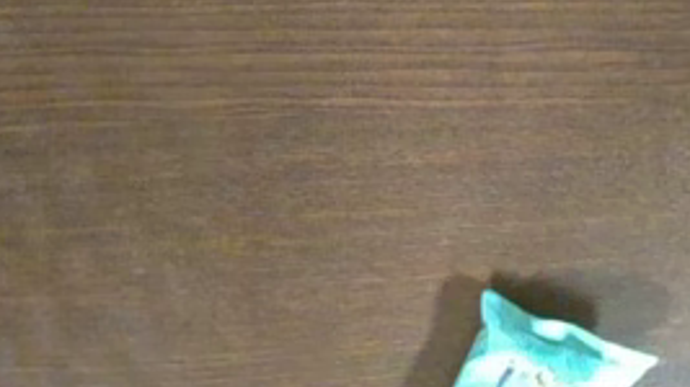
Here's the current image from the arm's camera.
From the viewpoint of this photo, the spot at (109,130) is 37 cm away.
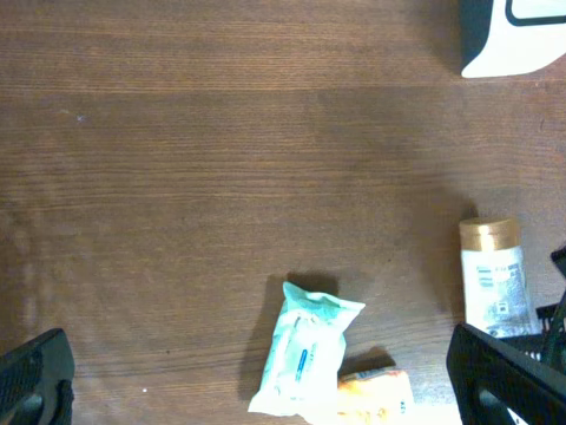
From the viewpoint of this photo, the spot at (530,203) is 41 cm away.
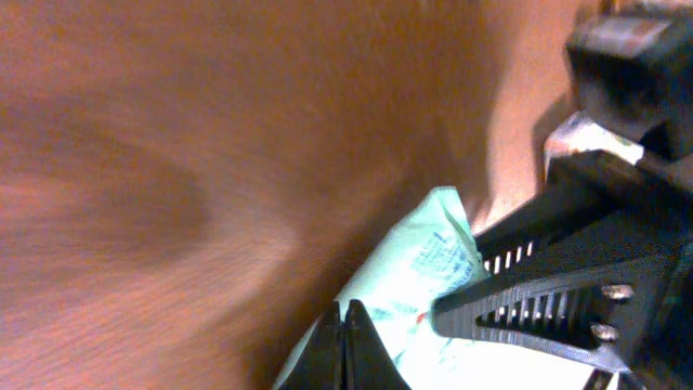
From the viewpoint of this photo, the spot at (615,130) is 14 cm away.
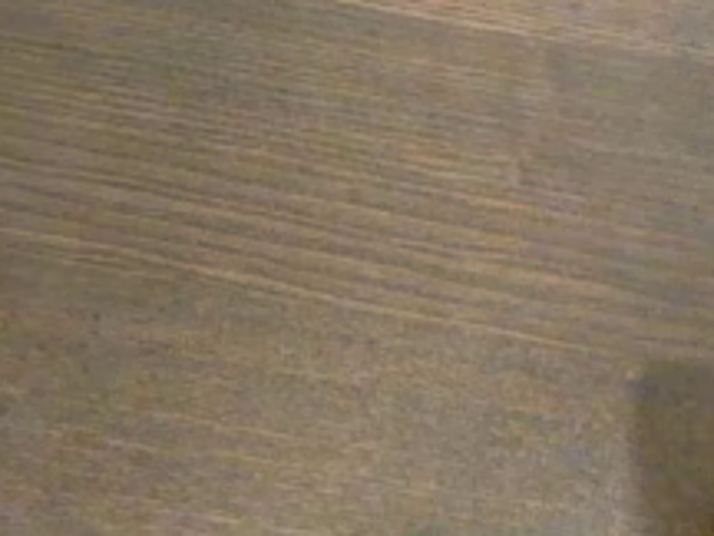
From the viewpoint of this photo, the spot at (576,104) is 39 cm away.
